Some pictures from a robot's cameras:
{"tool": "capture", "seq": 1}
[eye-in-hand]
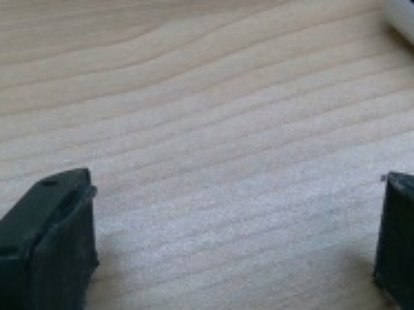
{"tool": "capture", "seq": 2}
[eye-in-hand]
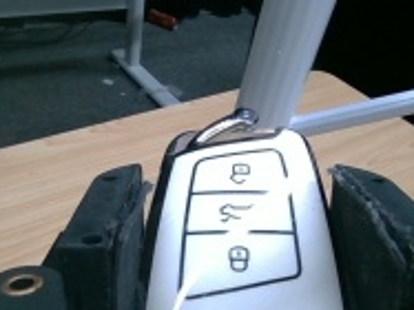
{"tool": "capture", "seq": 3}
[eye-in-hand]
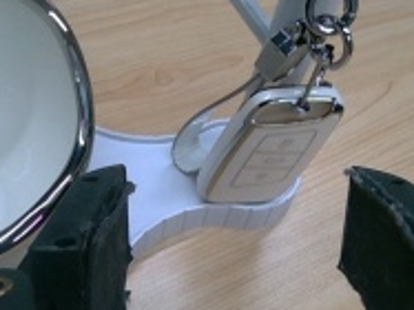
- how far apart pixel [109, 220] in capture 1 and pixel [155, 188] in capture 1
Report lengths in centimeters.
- 1.3 cm
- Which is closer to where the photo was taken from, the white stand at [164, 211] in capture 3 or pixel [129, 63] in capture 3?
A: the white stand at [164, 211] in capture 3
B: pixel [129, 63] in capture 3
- A
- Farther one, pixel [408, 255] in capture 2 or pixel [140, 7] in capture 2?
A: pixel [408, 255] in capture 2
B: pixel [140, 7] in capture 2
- B
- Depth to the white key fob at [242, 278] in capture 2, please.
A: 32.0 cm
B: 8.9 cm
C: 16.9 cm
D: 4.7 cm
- B
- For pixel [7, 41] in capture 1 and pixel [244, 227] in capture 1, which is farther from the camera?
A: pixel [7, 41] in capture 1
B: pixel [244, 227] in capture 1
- A
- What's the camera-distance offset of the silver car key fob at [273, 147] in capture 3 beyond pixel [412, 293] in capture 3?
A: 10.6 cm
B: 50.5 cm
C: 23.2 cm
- A
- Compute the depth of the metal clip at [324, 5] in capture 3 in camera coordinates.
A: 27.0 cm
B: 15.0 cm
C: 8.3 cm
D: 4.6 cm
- B
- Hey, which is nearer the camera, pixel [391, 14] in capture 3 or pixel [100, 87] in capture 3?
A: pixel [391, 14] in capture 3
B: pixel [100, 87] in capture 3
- B
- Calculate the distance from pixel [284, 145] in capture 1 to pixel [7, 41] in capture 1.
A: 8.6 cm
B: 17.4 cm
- A
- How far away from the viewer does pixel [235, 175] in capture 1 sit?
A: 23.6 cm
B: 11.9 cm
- B
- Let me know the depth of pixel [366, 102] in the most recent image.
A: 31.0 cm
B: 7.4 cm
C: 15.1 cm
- A
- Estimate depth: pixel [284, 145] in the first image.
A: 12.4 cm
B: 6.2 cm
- A
